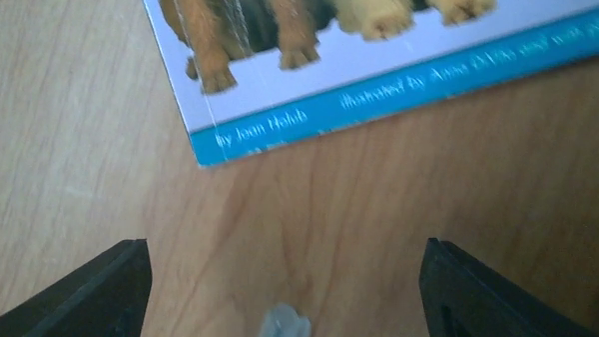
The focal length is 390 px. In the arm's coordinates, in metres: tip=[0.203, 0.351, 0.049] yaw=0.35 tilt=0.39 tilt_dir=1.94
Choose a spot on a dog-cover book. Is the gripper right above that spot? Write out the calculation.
Dog-cover book: pixel (313, 9)
Where the gripper would land: (285, 221)
Gap right in the image ~ 0.007 m
Gap up in the image ~ 0.066 m
Image right, in the arm's axes = (cos(yaw), sin(yaw)) = (cos(0.35), sin(0.35)) = (0.939, 0.343)
Image up, in the arm's axes = (-sin(yaw), cos(yaw)) = (-0.343, 0.939)
Move = gap right * image right + gap up * image up = 0.007 * (0.939, 0.343) + 0.066 * (-0.343, 0.939) = (-0.016, 0.064) m
Target = tip + move = (0.203, 0.351) + (-0.016, 0.064) = (0.187, 0.415) m
Length of the move = sqrt((-0.016)**2 + 0.064**2) = 0.066 m
Lined up (within 0.02 m)? 0.066 >= 0.02, so no
